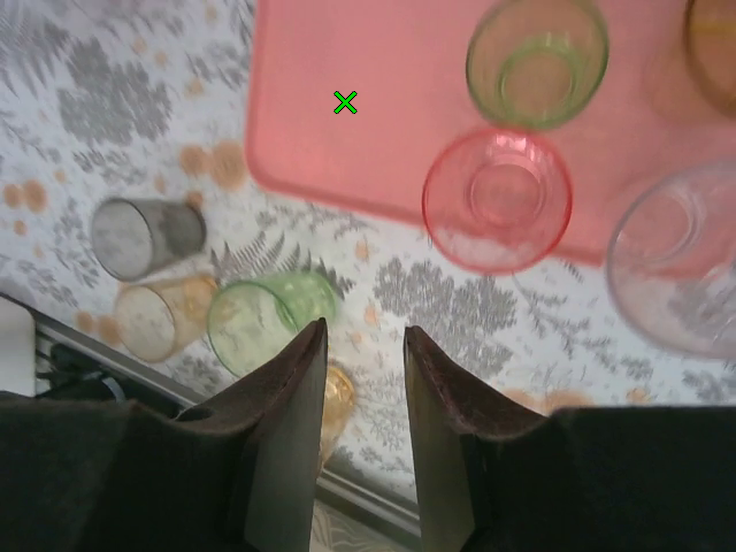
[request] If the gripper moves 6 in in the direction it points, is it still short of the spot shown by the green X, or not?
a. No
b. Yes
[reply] b
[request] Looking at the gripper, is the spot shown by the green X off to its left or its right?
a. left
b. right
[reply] a
